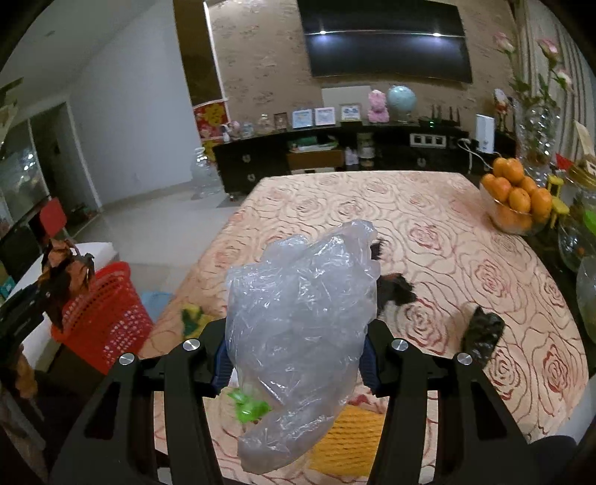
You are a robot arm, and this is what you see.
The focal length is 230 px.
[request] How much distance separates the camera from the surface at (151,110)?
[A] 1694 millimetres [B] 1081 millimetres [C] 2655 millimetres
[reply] A
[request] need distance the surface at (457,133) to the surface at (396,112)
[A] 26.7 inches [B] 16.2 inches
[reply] B
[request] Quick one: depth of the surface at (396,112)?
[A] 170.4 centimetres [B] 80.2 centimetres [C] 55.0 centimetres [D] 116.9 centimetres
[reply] D
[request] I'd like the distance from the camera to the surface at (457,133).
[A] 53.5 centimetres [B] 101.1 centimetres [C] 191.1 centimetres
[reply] B
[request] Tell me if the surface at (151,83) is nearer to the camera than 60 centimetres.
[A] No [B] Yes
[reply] A
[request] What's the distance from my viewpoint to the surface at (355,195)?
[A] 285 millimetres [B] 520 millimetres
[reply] B
